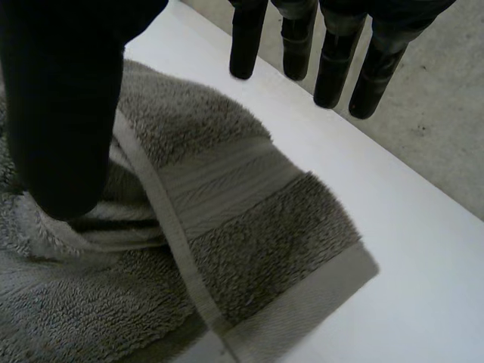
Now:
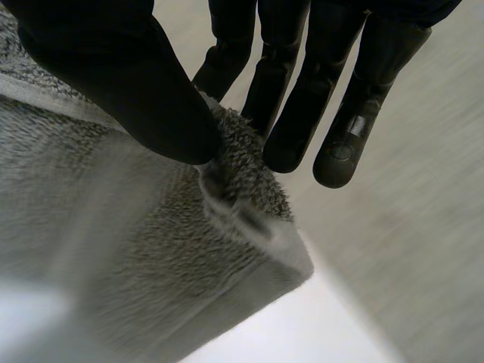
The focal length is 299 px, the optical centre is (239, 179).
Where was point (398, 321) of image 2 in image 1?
out of view
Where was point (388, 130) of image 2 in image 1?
out of view
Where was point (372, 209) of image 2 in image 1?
out of view
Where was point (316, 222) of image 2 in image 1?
[467, 170]
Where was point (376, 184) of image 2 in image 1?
out of view
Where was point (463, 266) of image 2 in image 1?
out of view
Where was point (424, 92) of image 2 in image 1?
out of view
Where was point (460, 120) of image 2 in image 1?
out of view
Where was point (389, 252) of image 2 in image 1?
out of view
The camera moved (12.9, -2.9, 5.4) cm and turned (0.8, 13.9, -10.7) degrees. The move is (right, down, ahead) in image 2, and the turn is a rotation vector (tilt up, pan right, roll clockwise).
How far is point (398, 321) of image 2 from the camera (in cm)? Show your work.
In image 1: out of view, so can't triangulate
Estimated depth ≈ 55.7 cm
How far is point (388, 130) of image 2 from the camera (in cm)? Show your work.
In image 1: out of view, so can't triangulate
Estimated depth ≈ 52.8 cm
